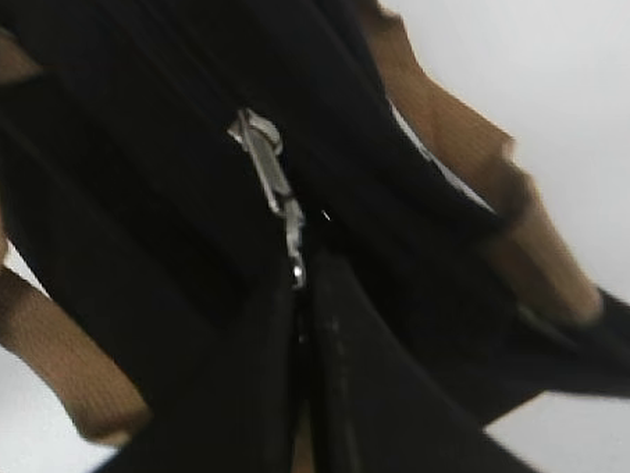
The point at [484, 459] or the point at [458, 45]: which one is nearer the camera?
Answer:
the point at [484, 459]
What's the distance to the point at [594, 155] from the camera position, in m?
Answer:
0.342 meters
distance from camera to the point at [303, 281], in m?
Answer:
0.109 meters
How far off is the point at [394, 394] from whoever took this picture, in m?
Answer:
0.080 meters
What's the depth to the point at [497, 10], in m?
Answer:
0.346 meters
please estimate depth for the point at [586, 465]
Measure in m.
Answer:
0.330 meters
